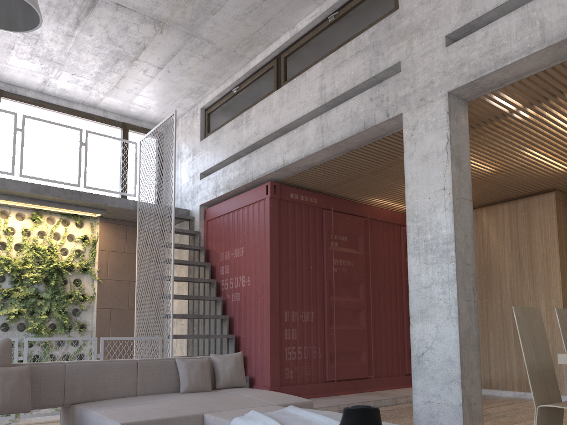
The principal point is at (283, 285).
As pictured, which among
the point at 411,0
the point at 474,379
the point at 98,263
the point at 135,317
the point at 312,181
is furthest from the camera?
the point at 98,263

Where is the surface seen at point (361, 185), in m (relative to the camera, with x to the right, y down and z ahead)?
(1.17, -1.51, 7.30)

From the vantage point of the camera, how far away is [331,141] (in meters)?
5.77

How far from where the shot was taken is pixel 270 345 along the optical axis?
21.9 feet

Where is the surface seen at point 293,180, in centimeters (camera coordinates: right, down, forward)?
(14, -153, 709)

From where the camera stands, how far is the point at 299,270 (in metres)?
7.14

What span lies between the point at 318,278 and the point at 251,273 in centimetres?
103

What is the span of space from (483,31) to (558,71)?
0.74 meters

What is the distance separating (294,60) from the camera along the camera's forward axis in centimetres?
662

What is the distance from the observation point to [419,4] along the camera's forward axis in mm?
4856

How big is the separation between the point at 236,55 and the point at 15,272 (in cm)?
477

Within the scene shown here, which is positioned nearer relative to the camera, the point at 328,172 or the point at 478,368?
the point at 478,368

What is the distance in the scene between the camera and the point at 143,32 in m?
6.61

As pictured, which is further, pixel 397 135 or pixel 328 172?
pixel 328 172

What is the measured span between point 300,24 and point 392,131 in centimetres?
221

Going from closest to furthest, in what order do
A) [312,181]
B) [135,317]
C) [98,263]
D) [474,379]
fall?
[474,379]
[312,181]
[135,317]
[98,263]

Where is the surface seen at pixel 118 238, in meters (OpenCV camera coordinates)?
(-2.92, -0.84, 8.60)

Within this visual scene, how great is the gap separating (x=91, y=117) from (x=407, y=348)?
6.96m

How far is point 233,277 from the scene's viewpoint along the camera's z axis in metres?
7.56

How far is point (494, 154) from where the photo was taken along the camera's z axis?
6.10 m

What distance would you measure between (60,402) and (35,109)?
20.2 feet

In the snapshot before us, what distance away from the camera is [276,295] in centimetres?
680
